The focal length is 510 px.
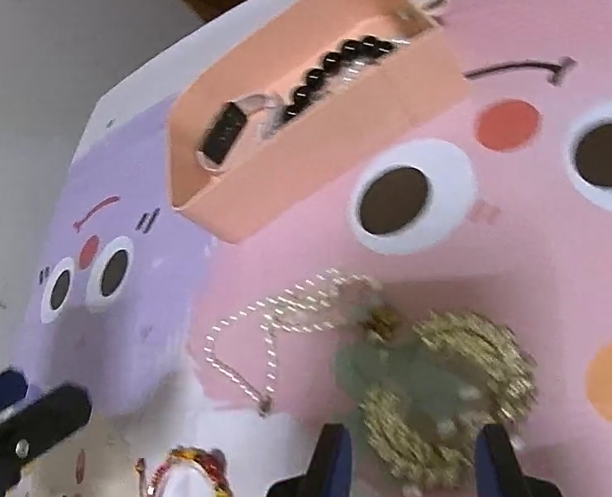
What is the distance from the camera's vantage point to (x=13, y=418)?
16.1 cm

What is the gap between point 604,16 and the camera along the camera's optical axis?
0.23m

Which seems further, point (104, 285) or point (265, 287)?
point (104, 285)

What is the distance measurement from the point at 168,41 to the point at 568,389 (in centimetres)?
153.8

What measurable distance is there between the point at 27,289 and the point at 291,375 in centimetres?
90.4

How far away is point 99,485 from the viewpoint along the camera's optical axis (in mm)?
296

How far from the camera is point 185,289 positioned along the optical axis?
1.055ft

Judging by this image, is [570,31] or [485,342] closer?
[485,342]

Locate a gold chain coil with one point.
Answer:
[452,398]

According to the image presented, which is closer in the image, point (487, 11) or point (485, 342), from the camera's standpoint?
point (485, 342)

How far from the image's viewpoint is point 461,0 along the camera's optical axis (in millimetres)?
302

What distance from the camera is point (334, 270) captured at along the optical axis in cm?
25.5

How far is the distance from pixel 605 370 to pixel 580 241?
0.06 meters

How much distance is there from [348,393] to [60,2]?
1.32m

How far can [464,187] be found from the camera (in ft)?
0.76

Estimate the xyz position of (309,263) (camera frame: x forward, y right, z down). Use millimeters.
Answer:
(267, 2, 8)

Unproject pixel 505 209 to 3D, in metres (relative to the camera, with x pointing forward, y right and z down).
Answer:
(0.215, 0.089, -0.019)

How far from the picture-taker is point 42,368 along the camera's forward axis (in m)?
0.41
